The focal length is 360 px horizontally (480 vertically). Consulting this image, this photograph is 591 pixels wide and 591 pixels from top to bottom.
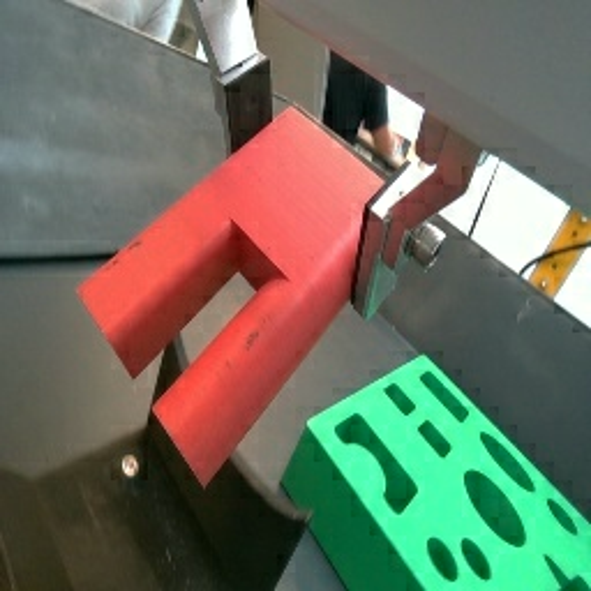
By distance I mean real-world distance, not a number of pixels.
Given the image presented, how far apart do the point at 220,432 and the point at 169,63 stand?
464mm

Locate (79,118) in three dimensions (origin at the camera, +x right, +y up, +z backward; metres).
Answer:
(-0.213, 0.135, -0.363)

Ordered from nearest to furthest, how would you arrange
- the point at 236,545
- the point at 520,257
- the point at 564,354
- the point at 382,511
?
1. the point at 236,545
2. the point at 382,511
3. the point at 564,354
4. the point at 520,257

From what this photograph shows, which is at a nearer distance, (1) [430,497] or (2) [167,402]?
(2) [167,402]

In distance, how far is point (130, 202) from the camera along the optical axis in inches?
15.44

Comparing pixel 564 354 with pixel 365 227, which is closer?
pixel 365 227

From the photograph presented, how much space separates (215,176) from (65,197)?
0.278m

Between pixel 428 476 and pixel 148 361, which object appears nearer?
pixel 148 361

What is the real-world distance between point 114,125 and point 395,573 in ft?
1.342

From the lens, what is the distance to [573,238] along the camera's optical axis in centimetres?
49.5

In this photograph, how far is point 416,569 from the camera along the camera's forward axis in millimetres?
213

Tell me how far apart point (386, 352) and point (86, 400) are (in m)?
0.381

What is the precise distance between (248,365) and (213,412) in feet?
0.046

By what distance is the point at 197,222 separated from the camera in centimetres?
12.7

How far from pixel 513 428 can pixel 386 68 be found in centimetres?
52.3

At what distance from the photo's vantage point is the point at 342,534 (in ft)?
0.793

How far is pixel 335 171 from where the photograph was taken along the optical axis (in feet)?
0.459

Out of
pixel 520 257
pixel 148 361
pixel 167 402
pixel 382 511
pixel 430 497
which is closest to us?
pixel 167 402

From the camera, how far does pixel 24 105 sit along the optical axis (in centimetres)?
32.6

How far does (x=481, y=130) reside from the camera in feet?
0.230

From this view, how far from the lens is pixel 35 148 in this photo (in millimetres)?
328

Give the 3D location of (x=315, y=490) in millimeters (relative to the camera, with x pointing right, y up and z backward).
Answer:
(19, -104, -256)

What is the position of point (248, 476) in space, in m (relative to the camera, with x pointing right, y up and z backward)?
(-0.022, -0.073, -0.194)
